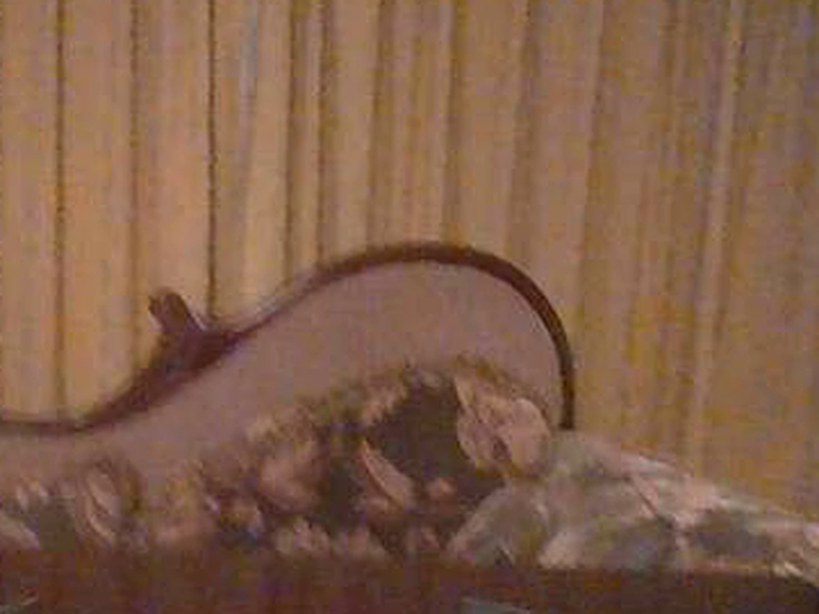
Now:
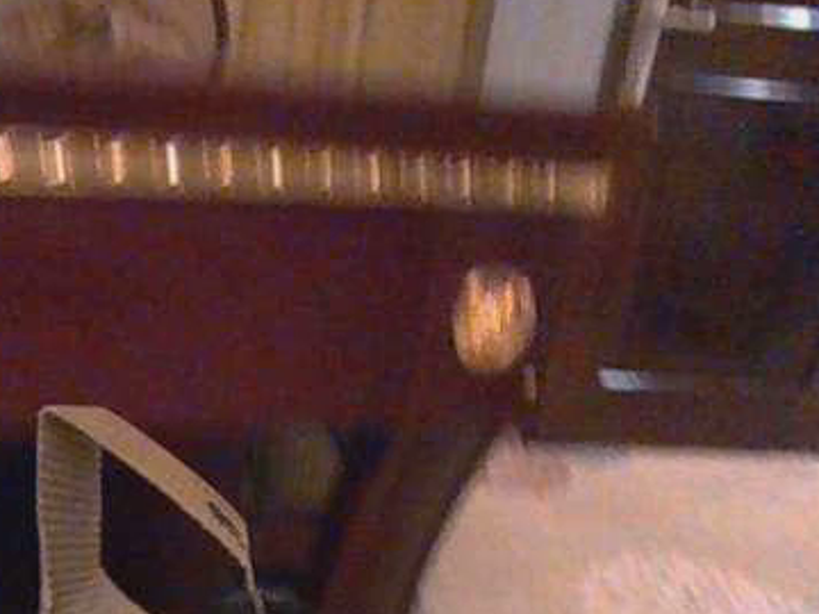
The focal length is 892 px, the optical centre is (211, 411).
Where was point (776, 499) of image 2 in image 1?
out of view
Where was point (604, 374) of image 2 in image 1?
out of view
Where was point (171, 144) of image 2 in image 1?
out of view
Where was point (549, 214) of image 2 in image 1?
out of view
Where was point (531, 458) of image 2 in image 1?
out of view
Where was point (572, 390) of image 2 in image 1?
out of view
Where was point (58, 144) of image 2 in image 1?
out of view
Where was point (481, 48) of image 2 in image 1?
out of view
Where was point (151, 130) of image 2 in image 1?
out of view
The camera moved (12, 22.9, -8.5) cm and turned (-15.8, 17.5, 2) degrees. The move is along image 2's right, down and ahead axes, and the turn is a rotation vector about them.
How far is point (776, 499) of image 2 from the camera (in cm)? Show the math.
Same point in image 1: out of view, so can't triangulate
Estimated depth ≈ 189.6 cm
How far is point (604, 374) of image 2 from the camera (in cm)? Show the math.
Same point in image 1: out of view, so can't triangulate
Estimated depth ≈ 200.5 cm
